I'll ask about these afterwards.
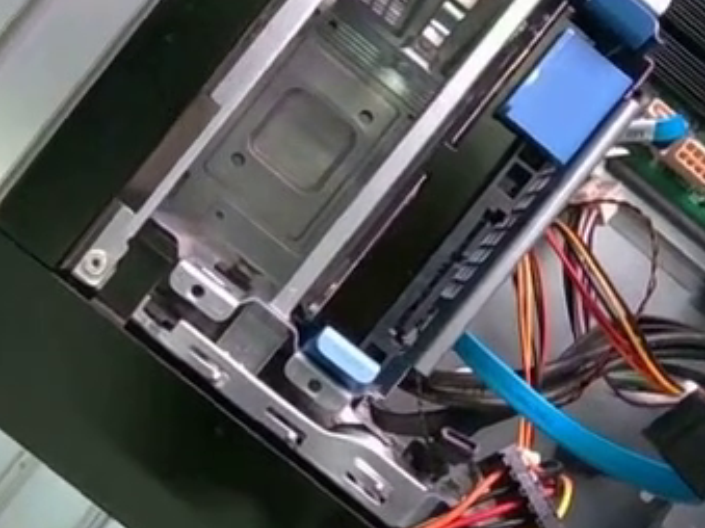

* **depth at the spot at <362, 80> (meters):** 0.354
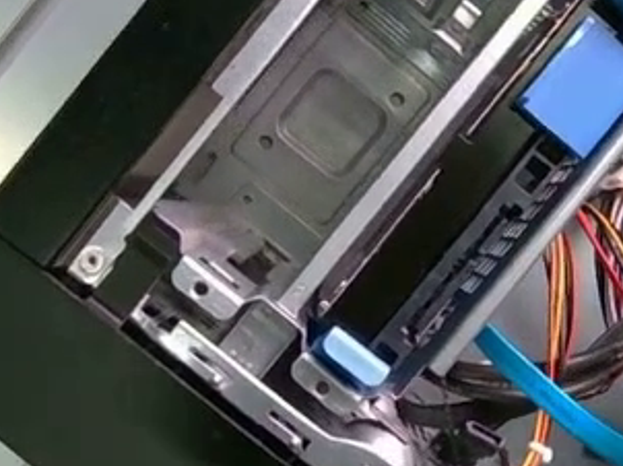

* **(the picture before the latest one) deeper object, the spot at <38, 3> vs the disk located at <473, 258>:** spot at <38, 3>
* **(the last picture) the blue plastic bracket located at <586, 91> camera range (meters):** 0.187
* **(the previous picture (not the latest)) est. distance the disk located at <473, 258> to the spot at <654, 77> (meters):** 0.181
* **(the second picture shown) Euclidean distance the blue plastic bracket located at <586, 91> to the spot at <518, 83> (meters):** 0.016
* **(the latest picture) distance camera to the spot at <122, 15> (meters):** 0.351
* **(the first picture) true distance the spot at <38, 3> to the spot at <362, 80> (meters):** 0.145
